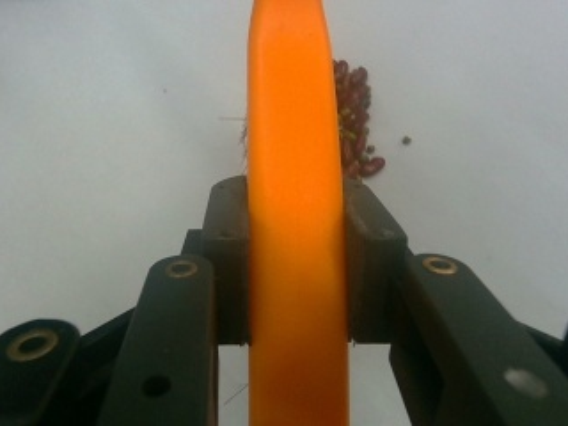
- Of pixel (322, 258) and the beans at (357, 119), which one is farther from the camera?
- The beans at (357, 119)
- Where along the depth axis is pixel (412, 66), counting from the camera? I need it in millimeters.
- 229 millimeters
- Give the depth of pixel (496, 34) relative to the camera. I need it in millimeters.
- 235 millimeters
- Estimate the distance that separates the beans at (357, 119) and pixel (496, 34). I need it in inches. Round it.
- 4 inches
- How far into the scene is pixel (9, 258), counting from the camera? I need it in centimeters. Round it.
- 19 centimeters
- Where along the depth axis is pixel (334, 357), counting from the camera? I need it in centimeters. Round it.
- 8 centimeters
